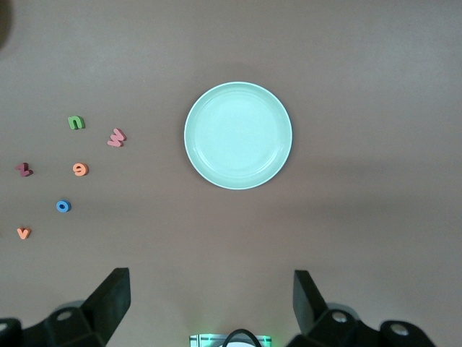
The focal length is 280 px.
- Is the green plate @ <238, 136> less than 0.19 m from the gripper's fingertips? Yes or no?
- No.
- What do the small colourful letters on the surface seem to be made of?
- Plastic or foam
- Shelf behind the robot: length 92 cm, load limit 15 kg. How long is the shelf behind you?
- The shelf behind me is 92 cm long.
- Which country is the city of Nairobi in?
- Nairobi is in Kenya.
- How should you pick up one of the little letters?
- Pinch it gently by its edges
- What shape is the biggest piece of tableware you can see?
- Round
